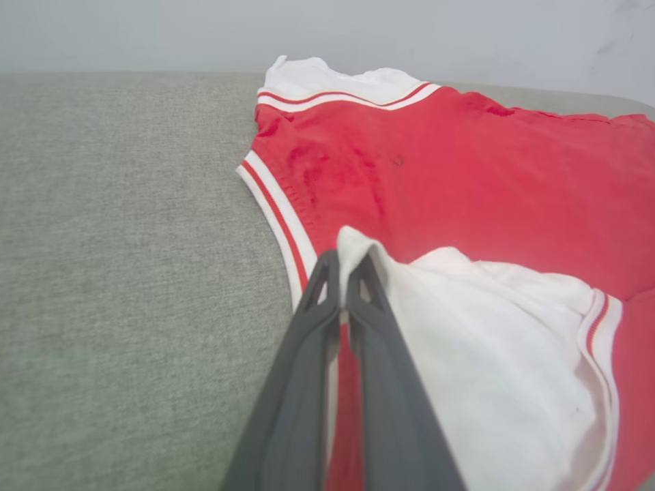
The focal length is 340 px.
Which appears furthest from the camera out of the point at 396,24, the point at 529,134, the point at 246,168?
the point at 396,24

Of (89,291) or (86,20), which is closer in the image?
(89,291)

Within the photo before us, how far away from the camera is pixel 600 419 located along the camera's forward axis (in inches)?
4.76

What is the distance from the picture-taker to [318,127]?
0.22m

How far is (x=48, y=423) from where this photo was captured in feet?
0.36

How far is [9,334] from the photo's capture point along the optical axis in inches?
4.93

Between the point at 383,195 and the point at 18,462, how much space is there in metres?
0.18

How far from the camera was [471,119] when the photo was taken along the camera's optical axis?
26.3 cm

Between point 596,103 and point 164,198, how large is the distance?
500 mm

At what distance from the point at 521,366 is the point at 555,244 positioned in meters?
0.11

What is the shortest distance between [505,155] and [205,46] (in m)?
0.38

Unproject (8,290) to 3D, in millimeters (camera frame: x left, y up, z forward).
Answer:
(122, -17, 135)

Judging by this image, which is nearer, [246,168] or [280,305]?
[280,305]

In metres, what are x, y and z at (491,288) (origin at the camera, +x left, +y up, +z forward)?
(-0.074, -0.020, 0.146)

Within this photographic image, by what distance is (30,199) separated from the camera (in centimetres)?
16.4

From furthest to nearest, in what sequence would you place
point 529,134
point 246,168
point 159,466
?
point 529,134 → point 246,168 → point 159,466

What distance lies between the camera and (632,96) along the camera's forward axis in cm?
69.6

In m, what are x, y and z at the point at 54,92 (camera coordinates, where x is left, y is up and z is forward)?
(0.183, 0.103, 0.230)

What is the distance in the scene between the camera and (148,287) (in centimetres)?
14.2

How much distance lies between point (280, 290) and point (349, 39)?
432 mm

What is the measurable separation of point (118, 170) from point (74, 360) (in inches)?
4.03

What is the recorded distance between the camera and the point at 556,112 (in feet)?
1.09
